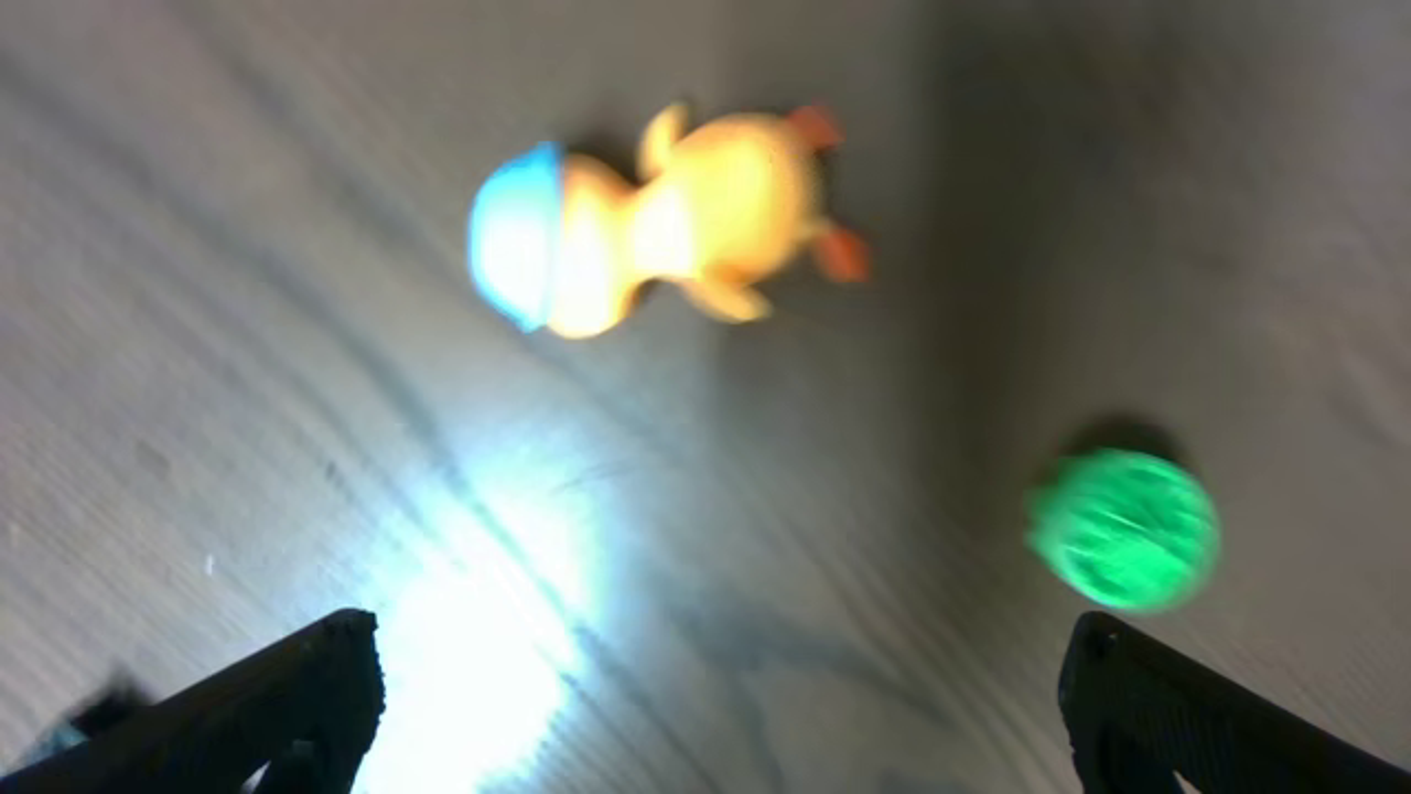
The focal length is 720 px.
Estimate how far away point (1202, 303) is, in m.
0.26
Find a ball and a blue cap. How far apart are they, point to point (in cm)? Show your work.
Ball: at (1123, 526), depth ≈ 23.5 cm
Blue cap: at (516, 234), depth ≈ 20.5 cm
Difference in the image plane ≈ 21.1 cm
Depth difference = 23.5 - 20.5 = 3.0 cm
Total distance = √(difference in the image plane² + depth difference²) = √(21.1² + 3.0²) = 21.3 cm
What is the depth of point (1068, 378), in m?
0.26
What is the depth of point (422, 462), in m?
0.26
